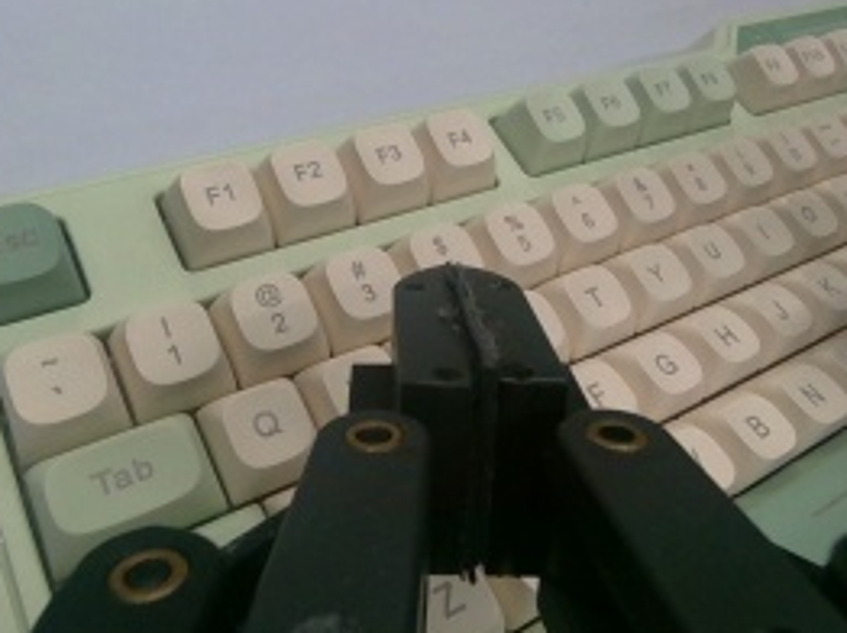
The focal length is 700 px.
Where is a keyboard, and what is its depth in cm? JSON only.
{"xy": [153, 308], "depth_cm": 12.1}
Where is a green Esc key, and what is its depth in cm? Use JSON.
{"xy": [17, 266], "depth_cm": 11.8}
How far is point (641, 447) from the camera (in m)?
0.071
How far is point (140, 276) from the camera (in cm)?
13.3
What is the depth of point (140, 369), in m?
0.115
